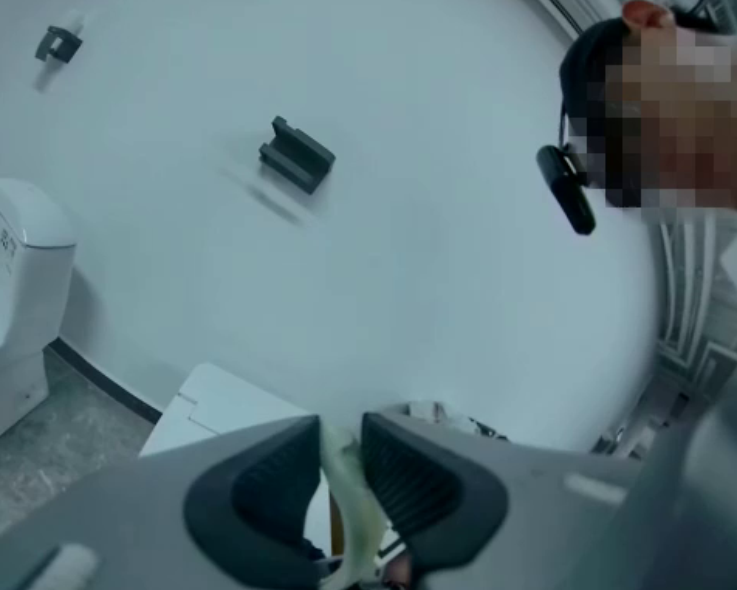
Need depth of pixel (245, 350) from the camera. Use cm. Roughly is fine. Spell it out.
sixty-four centimetres
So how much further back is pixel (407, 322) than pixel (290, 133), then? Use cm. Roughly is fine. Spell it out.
twenty-nine centimetres
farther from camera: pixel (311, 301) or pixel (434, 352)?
pixel (434, 352)
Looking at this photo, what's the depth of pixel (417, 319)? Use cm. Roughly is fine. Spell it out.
seventy-six centimetres
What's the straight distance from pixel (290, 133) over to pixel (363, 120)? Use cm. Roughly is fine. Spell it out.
twenty-three centimetres
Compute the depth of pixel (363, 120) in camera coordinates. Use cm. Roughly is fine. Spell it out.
fifty-six centimetres
